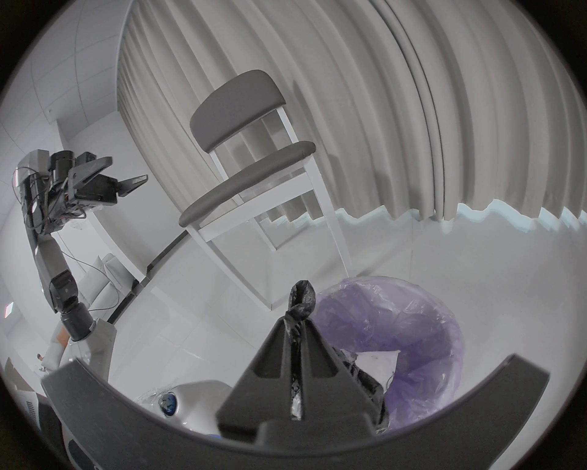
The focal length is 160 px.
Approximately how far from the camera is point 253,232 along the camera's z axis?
1.194 m

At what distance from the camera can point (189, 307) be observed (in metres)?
0.777

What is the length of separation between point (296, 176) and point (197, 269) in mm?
1196

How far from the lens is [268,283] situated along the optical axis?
0.681 m

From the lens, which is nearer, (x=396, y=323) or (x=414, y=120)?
(x=396, y=323)

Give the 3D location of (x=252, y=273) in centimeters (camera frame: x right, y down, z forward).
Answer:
(-21.1, 19.6, 79.5)

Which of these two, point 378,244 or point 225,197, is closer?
point 225,197

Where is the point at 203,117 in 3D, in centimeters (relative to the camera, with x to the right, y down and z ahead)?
(-36.3, -47.8, 49.7)

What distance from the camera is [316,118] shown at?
527 mm

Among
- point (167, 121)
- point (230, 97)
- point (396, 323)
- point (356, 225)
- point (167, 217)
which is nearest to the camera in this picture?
point (396, 323)

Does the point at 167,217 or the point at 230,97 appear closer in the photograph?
the point at 230,97

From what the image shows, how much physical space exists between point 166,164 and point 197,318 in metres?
1.805

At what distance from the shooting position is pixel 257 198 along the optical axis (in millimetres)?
325

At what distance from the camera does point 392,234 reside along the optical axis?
57.3 cm

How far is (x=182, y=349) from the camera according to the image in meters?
0.541

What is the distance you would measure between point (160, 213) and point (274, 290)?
2487 mm

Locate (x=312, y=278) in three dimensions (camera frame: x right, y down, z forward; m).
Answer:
(0.075, 0.166, 0.598)

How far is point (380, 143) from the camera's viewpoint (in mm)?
448

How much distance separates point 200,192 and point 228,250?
83.5cm

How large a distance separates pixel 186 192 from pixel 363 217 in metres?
1.922

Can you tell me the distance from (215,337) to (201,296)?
0.354 m

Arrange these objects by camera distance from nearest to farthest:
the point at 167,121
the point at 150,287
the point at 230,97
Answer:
the point at 230,97
the point at 167,121
the point at 150,287

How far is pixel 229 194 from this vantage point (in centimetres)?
30.6
